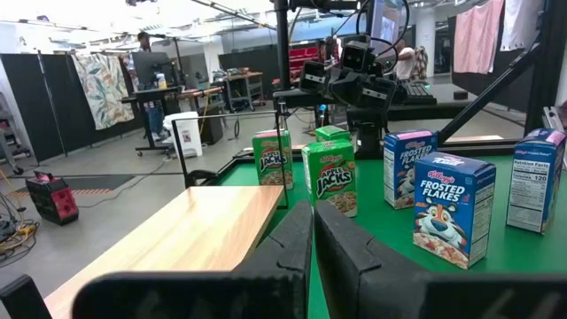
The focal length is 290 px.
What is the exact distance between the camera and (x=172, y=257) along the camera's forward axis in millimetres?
349

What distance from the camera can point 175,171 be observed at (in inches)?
138.63

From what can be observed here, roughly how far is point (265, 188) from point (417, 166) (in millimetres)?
260

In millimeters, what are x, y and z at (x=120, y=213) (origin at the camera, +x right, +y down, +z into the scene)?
(-1498, 467, 2570)

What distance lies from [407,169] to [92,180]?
13.233ft

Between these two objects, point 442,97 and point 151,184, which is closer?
point 442,97

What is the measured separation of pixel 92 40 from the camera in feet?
16.493

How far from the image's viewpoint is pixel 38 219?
2.627m

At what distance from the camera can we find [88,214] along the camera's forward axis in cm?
262.5

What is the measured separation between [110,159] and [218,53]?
2.613m

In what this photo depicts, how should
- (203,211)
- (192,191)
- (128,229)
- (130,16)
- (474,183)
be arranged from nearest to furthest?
1. (474,183)
2. (203,211)
3. (192,191)
4. (128,229)
5. (130,16)

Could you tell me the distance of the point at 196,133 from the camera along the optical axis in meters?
3.960

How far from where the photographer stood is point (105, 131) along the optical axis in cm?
547.3

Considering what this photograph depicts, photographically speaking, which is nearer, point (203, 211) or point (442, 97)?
point (203, 211)

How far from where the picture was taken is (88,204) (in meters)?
2.844

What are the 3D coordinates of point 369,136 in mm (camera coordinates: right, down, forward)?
(209, -65, 715)

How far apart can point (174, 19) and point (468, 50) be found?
17.356ft
